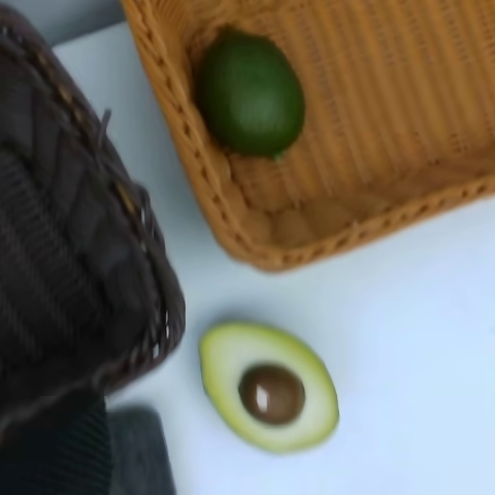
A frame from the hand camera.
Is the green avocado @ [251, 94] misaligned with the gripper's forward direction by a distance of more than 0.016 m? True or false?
True
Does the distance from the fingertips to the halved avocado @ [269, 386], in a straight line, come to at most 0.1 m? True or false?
False
